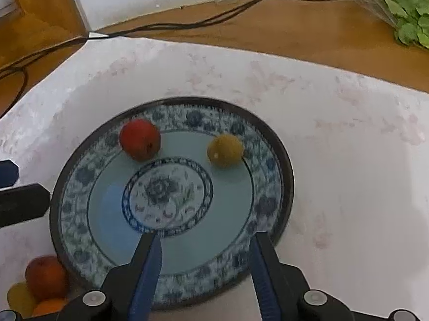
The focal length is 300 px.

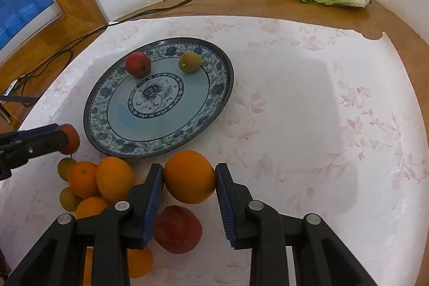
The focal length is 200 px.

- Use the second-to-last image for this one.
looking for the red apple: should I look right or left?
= left
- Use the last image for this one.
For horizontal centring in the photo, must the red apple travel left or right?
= right
